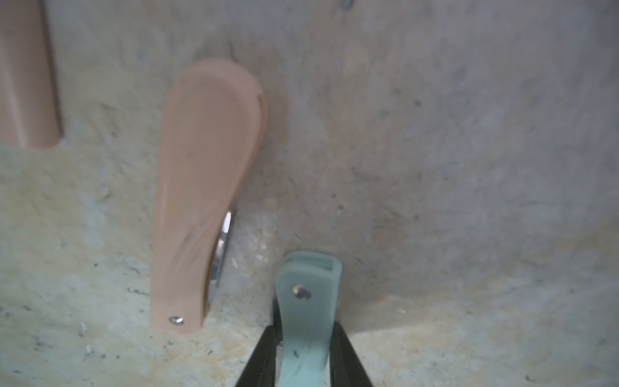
Prompt: Please report the distance between the fingertips and the mint knife @ x=308, y=301.
Response: about 2.3 cm

